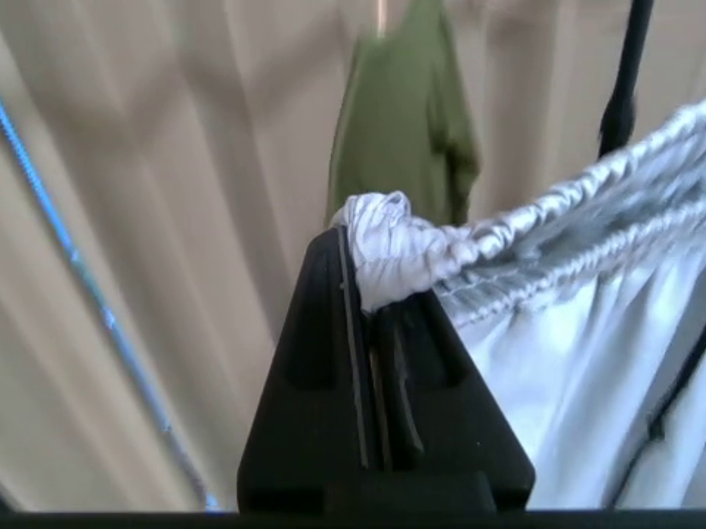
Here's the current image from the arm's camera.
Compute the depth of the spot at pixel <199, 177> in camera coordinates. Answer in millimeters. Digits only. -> 554
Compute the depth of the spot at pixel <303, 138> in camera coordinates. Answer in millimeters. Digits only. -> 592
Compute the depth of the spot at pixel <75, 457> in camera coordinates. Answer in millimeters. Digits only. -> 682
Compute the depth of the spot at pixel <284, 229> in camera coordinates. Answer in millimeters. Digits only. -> 648
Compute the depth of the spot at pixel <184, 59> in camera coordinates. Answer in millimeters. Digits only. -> 484
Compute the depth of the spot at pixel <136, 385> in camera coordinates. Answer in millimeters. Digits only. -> 660
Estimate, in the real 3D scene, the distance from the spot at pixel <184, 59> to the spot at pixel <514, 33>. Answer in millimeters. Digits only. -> 437
